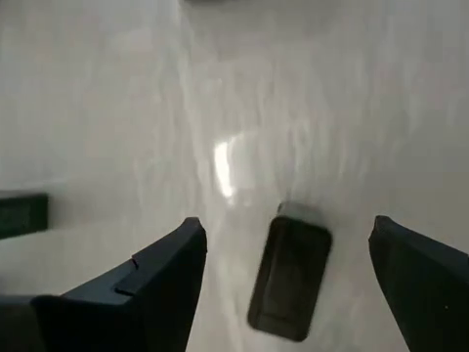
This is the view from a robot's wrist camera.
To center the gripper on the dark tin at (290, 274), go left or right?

Right.

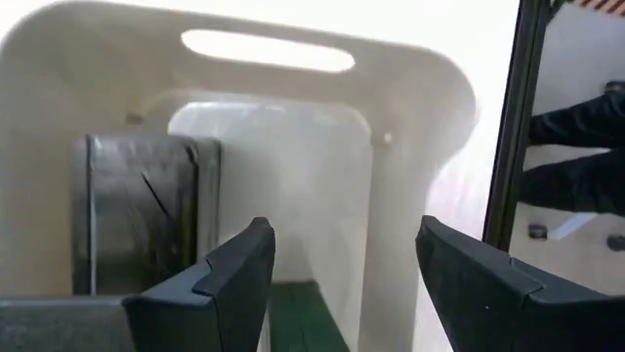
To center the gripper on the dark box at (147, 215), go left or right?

Left.

